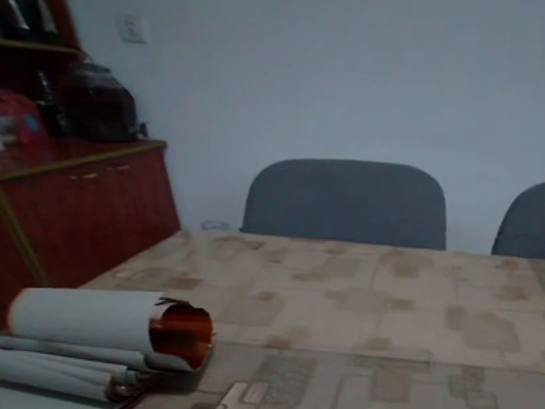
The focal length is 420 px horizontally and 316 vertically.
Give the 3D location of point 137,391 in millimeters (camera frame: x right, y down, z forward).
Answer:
(-119, 206, 354)

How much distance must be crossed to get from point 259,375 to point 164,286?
26.6cm

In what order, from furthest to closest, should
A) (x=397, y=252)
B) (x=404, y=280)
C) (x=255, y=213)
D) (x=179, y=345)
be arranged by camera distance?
1. (x=255, y=213)
2. (x=397, y=252)
3. (x=404, y=280)
4. (x=179, y=345)

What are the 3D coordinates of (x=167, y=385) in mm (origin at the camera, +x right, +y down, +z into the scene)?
(-97, 208, 366)

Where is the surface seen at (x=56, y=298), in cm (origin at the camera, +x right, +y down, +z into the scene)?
(-17.2, 10.3, 38.2)

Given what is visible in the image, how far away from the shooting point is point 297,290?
23.03 inches

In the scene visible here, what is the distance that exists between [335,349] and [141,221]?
1432mm

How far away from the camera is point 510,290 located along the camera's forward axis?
1.890 feet

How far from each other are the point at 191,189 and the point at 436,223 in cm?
124.2

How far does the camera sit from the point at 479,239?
138.2cm

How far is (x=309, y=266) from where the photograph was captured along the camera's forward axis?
67.3 centimetres

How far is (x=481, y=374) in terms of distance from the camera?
0.361 meters

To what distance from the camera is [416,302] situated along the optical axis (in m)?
0.533

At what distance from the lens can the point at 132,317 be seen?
35.4 centimetres

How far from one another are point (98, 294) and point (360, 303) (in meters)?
0.308

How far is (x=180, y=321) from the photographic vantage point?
415 mm

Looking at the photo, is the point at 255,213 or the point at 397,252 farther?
the point at 255,213

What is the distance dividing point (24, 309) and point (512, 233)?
74.5 cm

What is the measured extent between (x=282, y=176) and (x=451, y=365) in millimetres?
600

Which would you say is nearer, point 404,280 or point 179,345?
point 179,345

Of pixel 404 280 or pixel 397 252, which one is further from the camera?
pixel 397 252

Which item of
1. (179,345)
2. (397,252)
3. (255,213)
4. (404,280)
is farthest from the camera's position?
(255,213)

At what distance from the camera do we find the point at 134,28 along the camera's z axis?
1.860 metres
